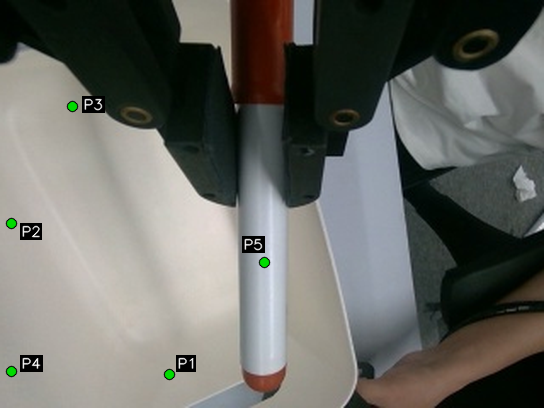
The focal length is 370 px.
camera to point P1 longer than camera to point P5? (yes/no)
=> yes
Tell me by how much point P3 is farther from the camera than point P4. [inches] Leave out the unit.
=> 1.8
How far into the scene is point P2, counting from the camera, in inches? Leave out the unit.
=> 10.6
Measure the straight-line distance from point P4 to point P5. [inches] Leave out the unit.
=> 8.5
